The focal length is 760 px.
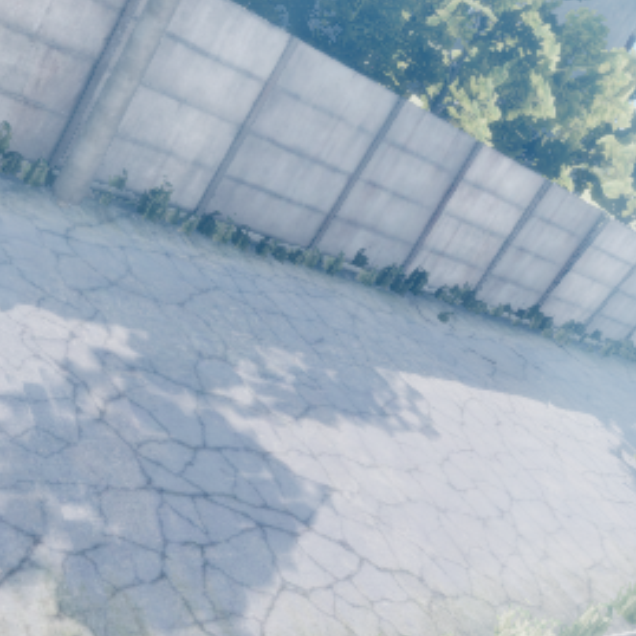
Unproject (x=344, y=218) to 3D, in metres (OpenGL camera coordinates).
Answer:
(0.58, 2.20, -16.11)

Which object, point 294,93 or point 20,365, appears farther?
point 294,93

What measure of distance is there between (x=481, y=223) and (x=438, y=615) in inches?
477

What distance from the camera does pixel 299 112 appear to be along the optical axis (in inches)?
546

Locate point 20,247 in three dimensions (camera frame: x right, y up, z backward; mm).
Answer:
(-3754, 943, -9642)

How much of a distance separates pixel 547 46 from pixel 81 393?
51.1ft

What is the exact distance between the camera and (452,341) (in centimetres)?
1618

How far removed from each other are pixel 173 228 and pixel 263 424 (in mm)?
5061

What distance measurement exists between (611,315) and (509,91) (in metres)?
8.81

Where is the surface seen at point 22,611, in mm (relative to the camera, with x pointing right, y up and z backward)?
(-2027, -1988, -5491)

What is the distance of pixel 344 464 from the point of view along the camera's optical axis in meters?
9.47

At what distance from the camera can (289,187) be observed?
584 inches

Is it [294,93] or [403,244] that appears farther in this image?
[403,244]

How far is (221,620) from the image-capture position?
20.9 feet

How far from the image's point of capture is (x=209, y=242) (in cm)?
1336

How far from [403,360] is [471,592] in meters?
5.46

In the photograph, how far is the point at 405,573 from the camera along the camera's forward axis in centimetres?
828

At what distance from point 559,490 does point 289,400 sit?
17.0 feet

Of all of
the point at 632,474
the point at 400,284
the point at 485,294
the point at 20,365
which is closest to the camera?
the point at 20,365

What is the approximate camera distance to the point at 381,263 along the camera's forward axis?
1749 cm

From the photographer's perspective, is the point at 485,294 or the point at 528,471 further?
the point at 485,294

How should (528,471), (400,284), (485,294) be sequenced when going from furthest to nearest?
(485,294) → (400,284) → (528,471)

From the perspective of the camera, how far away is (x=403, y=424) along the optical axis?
1136 cm
